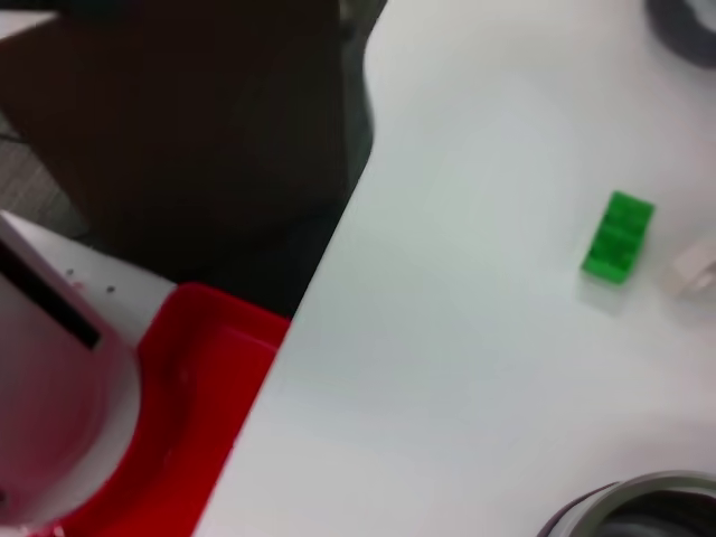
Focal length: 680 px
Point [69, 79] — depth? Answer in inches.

About 25 inches.

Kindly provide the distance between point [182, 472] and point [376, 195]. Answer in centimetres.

About 54 centimetres.

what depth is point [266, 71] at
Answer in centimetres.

About 77 centimetres.

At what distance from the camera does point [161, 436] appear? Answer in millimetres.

About 710 millimetres.

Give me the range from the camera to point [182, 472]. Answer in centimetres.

About 71 centimetres.

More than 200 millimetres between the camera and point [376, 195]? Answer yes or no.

Yes.

